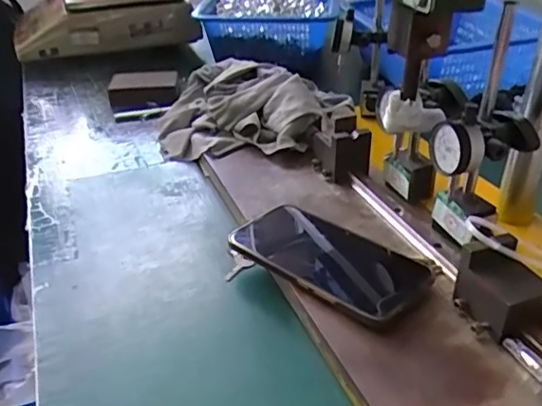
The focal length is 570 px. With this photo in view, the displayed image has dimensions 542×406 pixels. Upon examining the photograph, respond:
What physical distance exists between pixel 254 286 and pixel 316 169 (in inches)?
6.50

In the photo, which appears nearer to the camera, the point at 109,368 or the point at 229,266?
the point at 109,368

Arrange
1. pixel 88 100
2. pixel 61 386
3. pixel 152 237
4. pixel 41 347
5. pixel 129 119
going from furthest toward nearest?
pixel 88 100 > pixel 129 119 > pixel 152 237 > pixel 41 347 > pixel 61 386

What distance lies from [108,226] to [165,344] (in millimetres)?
182

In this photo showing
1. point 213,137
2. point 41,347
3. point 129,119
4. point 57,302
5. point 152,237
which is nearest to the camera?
point 41,347

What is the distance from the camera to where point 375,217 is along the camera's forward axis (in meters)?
0.53

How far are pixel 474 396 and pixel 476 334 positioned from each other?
0.06m

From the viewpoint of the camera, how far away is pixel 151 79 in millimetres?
886

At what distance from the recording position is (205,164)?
65.7 centimetres

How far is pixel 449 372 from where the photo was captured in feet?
1.20

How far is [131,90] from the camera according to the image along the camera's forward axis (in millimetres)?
872

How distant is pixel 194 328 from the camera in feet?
1.46

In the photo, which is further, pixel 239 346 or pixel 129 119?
pixel 129 119

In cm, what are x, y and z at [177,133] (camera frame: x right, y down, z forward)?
(-11.3, -8.5, 69.7)

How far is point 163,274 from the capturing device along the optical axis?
500 millimetres

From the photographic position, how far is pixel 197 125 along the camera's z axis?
68.8 centimetres

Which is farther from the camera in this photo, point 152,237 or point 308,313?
point 152,237

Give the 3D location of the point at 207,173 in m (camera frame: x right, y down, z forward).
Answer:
(-0.072, -0.034, 0.650)

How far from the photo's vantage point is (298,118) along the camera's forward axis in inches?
24.72

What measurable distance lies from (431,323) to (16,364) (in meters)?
1.10

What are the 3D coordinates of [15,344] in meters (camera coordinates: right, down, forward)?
(-0.548, 0.304, 1.231)

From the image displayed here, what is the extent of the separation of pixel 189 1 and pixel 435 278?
0.69 m

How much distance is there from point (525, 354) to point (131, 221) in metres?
0.38
